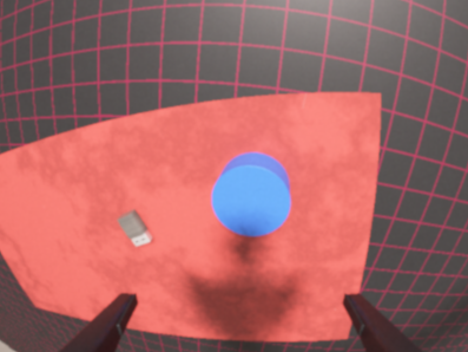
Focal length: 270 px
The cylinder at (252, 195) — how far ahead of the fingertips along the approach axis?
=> Still 8.3 cm.
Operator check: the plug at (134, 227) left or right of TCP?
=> Confirmed: left.
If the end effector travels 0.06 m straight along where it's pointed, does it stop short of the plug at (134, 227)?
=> Yes
